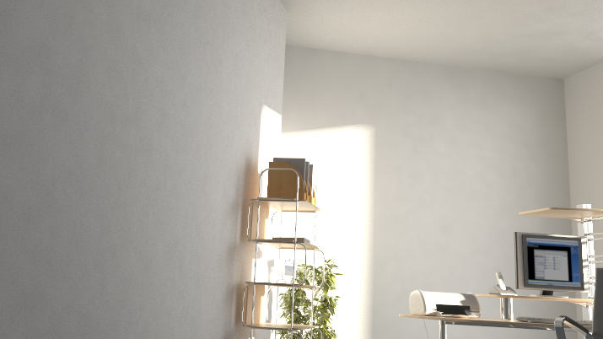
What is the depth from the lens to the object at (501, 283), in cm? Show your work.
Edge pixels: (489, 292), (516, 292)
Real span across the line of sight ≈ 18.0 cm
Span in pixels = 516 - 489 = 27 px
Focal length ≈ 750 px
Depth = focal length * real span / span in pixels = 750 * 18.0 / 27 = 500.0 cm
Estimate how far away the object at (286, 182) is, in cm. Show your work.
Edge pixels: (267, 179), (308, 179)
Real span across the line of sight ≈ 26.1 cm
Span in pixels = 308 - 267 = 41 px
Depth = focal length * real span / span in pixels = 750 * 26.1 / 41 = 477.4 cm
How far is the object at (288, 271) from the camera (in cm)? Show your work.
Edge pixels: (274, 267), (303, 267)
Real span across the line of sight ≈ 18.6 cm
Span in pixels = 303 - 274 = 29 px
Depth = focal length * real span / span in pixels = 750 * 18.6 / 29 = 481.0 cm
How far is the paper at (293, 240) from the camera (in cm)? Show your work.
Edge pixels: (271, 239), (310, 240)
Real span across the line of sight ≈ 25.0 cm
Span in pixels = sqrt((310 - 271)^2 + (240 - 239)^2) = 39 px
Depth = focal length * real span / span in pixels = 750 * 25.0 / 39 = 480.8 cm
